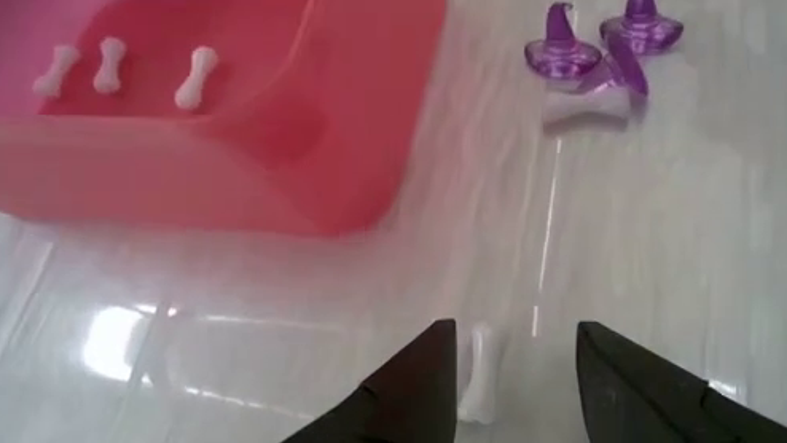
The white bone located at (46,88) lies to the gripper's left.
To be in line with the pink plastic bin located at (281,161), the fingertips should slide five centimetres to the left.
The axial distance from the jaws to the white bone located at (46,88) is twelve centimetres.
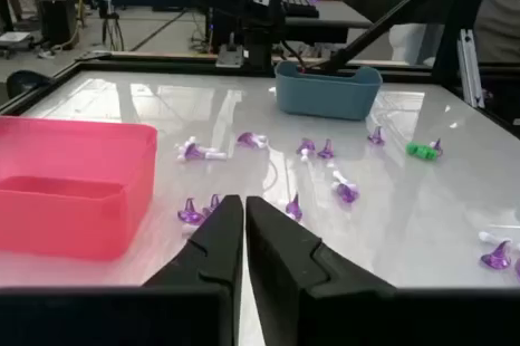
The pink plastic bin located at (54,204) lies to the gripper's left.
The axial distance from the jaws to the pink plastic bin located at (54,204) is thirteen centimetres.
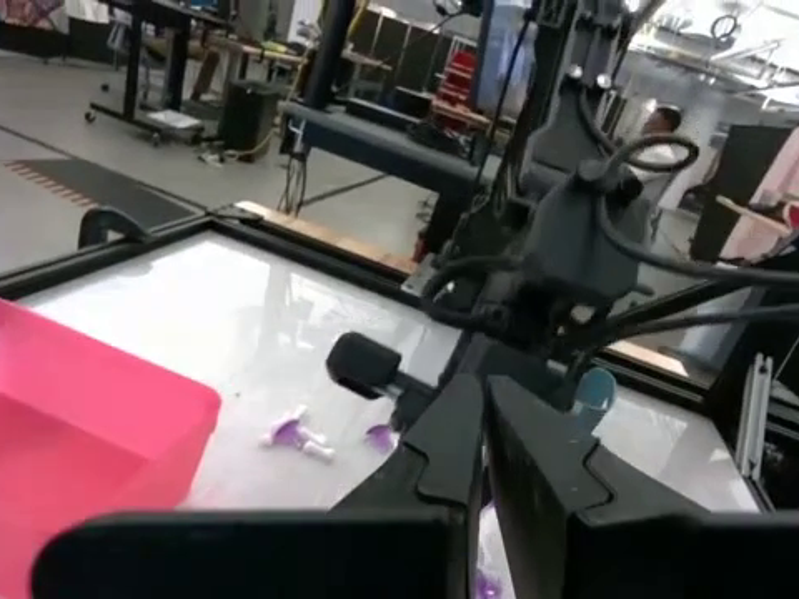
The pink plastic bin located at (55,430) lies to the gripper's left.
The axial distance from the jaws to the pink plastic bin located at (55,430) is twenty-one centimetres.
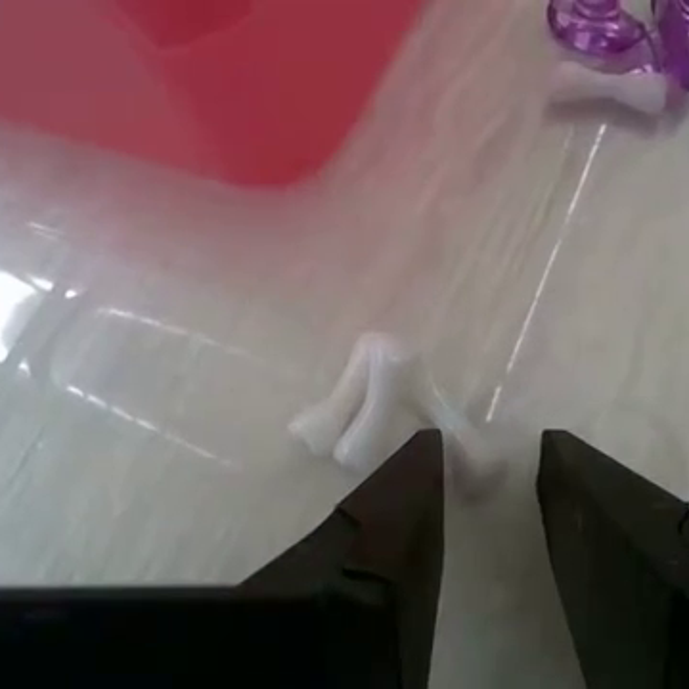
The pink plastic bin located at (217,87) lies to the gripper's left.
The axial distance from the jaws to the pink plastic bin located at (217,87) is two centimetres.
